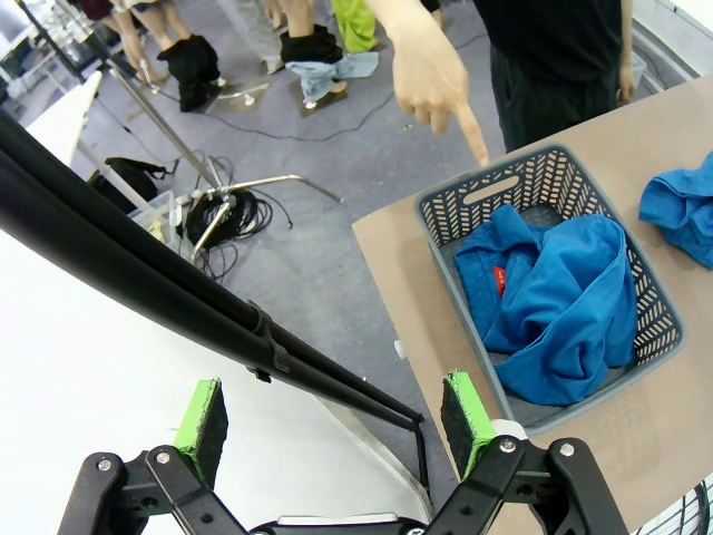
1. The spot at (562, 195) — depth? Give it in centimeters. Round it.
51 centimeters.
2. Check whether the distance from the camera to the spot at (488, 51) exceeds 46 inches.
Yes.
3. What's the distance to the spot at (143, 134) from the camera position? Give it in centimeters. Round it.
253 centimeters.
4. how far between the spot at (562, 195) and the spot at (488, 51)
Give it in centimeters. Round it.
189 centimeters.
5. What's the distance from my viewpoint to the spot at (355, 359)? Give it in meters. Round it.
1.47 meters.
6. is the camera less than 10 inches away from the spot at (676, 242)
No.
